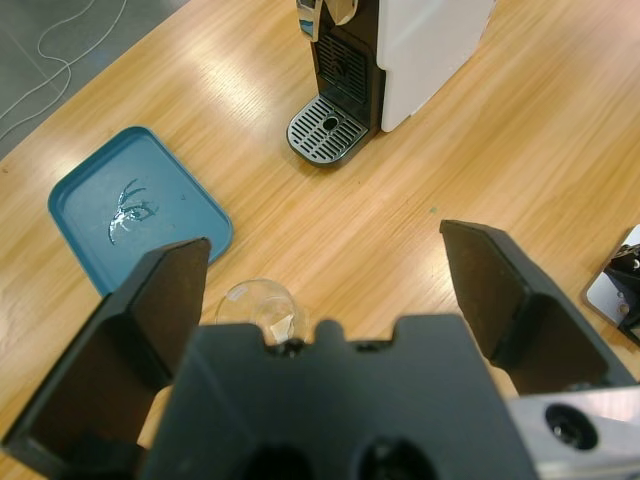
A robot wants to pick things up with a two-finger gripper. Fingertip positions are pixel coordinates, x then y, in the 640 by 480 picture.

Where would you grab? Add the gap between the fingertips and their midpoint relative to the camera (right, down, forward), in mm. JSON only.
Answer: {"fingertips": [[149, 155], [173, 133]], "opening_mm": 43, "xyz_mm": [-223, -156, 400]}

